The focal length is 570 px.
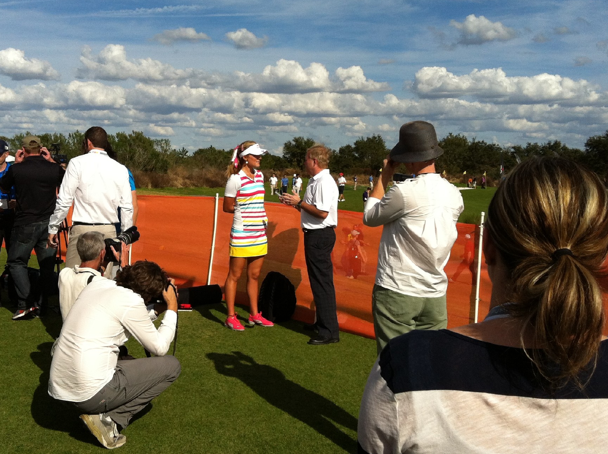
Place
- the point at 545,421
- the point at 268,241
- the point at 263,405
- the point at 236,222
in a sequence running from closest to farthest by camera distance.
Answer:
the point at 545,421
the point at 263,405
the point at 236,222
the point at 268,241

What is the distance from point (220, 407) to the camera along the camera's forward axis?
458 cm

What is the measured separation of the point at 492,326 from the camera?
1.22m

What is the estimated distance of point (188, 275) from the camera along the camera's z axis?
8865 mm

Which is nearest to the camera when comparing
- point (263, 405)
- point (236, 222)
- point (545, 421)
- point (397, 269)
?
point (545, 421)

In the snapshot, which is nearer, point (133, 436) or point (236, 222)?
point (133, 436)

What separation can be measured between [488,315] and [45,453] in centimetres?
352

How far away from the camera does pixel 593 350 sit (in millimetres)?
1155

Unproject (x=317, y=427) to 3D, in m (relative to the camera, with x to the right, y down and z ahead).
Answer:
(0.09, 1.52, 4.38)

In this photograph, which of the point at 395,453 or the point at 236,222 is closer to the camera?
the point at 395,453

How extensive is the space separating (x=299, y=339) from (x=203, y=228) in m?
3.01

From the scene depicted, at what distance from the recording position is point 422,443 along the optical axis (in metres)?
1.17

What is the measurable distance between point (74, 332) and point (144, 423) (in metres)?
0.95

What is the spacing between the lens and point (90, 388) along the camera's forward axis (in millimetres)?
3756

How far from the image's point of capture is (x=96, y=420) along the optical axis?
3.81 meters

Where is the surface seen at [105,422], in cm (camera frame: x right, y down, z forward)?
(-135, 133, 384)

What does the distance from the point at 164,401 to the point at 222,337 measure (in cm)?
174

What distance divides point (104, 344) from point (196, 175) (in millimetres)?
49285

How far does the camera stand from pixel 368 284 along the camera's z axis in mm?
7081

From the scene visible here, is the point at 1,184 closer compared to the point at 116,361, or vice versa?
the point at 116,361

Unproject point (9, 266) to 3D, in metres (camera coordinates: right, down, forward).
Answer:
(-3.53, 0.48, 6.64)

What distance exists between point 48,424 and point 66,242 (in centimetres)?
327

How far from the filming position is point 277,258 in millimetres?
7735
